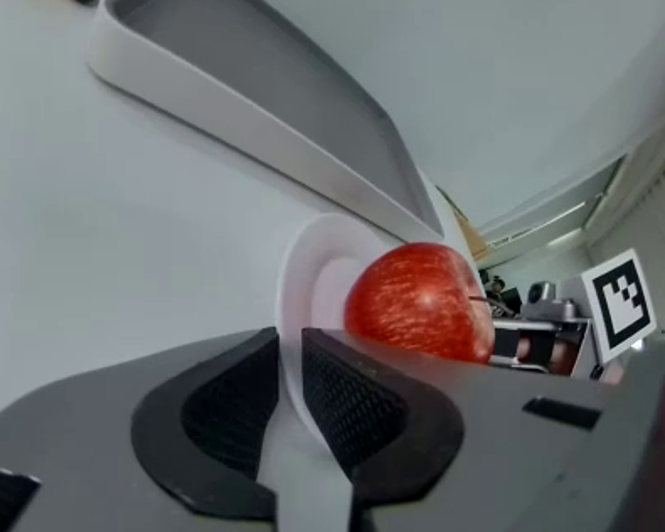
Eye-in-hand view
[request] What's the z-distance of the spot at pixel (x=453, y=150) from the camera?
A) 0.485 meters B) 0.815 meters
[reply] B
[request] Find the depth of the spot at pixel (x=502, y=266).
A) 2.417 meters B) 1.271 meters C) 4.596 meters
[reply] C
[request] Compute the depth of the spot at pixel (x=399, y=383) in camera coordinates.
A) 0.155 meters B) 0.075 meters
[reply] B
[request] Give me the depth of the spot at pixel (x=440, y=307).
A) 0.127 meters B) 0.060 meters C) 0.184 meters D) 0.087 meters
[reply] A
[request] The spot at pixel (x=298, y=130) is how far from the camera?
A) 0.190 meters B) 1.975 meters C) 0.414 meters D) 0.904 meters
[reply] A
[request] how far away is the spot at pixel (x=377, y=212) from the camera in this shot
A) 0.937 meters B) 0.113 meters C) 0.229 meters D) 0.463 meters
[reply] C
[request] depth of the spot at pixel (x=261, y=19)
A) 0.098 meters B) 0.298 meters C) 0.142 meters D) 0.206 meters
[reply] D
